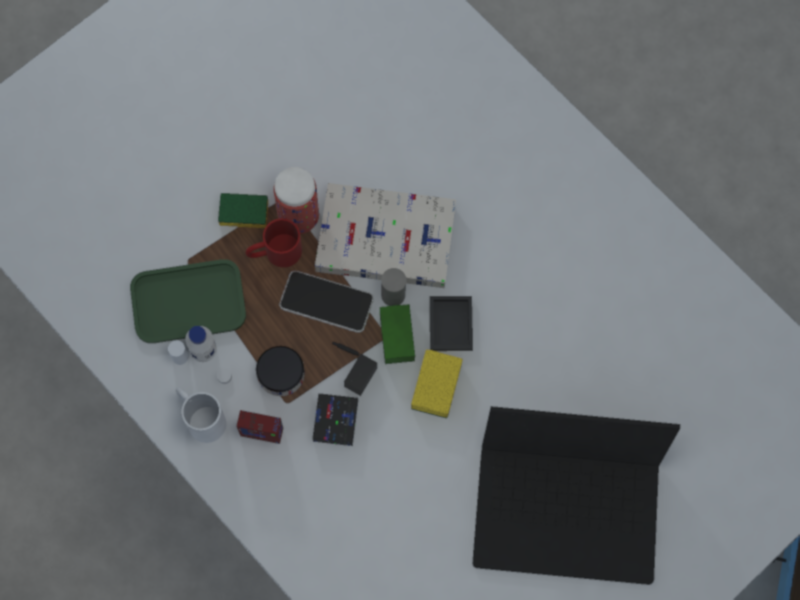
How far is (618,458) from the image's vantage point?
102.30 inches

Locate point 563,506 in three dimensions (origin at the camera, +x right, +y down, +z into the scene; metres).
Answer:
(0.282, 0.356, 2.593)

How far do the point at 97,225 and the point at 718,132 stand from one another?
1644 mm

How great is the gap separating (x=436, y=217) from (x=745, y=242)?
1.150m

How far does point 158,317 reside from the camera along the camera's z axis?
2.691 metres

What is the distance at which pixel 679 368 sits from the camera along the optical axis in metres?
2.683

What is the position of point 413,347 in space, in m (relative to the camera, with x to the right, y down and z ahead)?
(0.024, 0.084, 2.646)

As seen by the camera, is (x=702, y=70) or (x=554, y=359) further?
(x=702, y=70)

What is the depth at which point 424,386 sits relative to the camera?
2.627m

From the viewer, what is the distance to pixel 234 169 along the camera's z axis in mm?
2785

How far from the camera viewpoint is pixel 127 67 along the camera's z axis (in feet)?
9.329

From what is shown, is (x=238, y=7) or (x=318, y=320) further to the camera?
(x=238, y=7)

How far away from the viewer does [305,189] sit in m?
2.610

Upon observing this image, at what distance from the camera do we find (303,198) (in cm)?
260.5

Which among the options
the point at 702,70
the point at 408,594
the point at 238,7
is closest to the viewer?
the point at 408,594

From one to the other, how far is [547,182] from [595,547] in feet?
2.225

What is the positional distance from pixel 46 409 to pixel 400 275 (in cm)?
117.9
